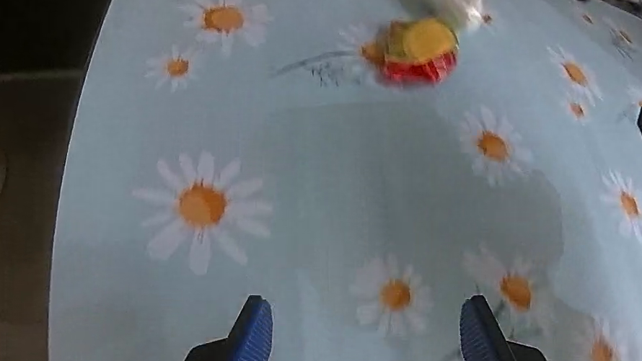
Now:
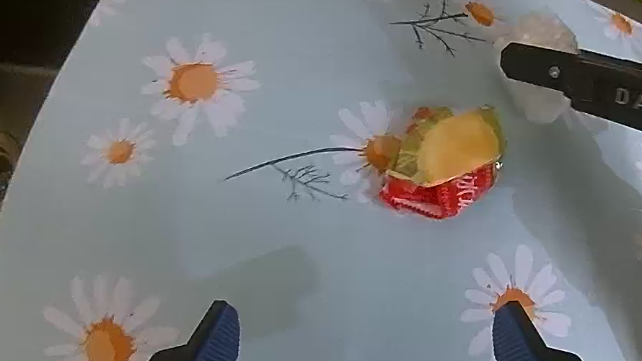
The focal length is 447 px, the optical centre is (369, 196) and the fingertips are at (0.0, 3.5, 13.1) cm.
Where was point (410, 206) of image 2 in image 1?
[407, 79]
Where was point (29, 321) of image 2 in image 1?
[120, 204]
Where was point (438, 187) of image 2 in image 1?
[423, 64]
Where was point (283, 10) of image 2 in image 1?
out of view
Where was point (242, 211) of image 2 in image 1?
[289, 95]
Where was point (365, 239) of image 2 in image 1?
[381, 104]
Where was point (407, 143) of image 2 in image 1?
[393, 42]
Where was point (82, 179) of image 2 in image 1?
[149, 88]
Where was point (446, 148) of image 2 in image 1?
[421, 40]
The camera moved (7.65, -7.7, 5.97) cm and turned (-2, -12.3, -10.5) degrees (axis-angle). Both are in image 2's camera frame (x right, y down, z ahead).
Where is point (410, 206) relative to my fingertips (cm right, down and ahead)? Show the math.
In image 1: (407, 79)
Lens distortion: small
With the camera's turn undone = (407, 79) rotated by (2, 12.3, 10.5) degrees = (531, 75)
Parallax in y = 75 - 206 = -131 px
Pixels from centre = 75 - 196 = -121 px
Depth = (focal length × move down - pixels from centre × move ahead) / parallax = (447 × (-7.7) - (-121) × 5.97) / (-131) = (-3441.9 - (-722.37)) / (-131) = -2719.53 / (-131) = 20.8 cm
Right of the camera = (x - centre x) × depth / focal length = (410 - 369) × 20.8 / 447 = 1.9 cm
Down from the camera = (y - centre y) × depth / focal length = (206 - 196) × 20.8 / 447 = 0.5 cm
Offset = (right, down, depth) - fingertips = (1.9, 0.5, 20.8) - (0.0, 3.5, 13.1) = (1.9, -3.0, 7.7) cm
If I closed now, would that point be between the fingertips? no
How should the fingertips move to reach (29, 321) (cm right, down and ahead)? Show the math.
In image 1: (120, 204)
Lens distortion: too large to triangulate
Estimated depth ≈ 15.0 cm
Right of the camera ≈ -15.1 cm
Down from the camera ≈ 5.6 cm
Offset = (right, down, depth) - fingertips = (-15.1, 5.6, 15.0) - (0.0, 3.5, 13.1) = (-15.1, 2.1, 1.9) cm
If I closed now, would that point be between the fingertips? no
